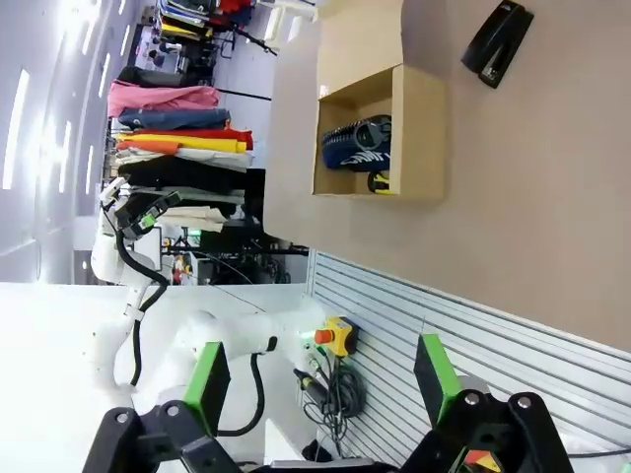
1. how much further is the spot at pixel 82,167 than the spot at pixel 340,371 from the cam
About 4.07 m.
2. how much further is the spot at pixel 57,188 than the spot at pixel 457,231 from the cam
About 3.47 m.
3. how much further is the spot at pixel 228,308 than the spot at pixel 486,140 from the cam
About 1.46 m.
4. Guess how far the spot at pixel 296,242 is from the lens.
About 0.90 m.
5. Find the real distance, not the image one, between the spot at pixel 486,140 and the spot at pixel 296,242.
About 0.57 m.
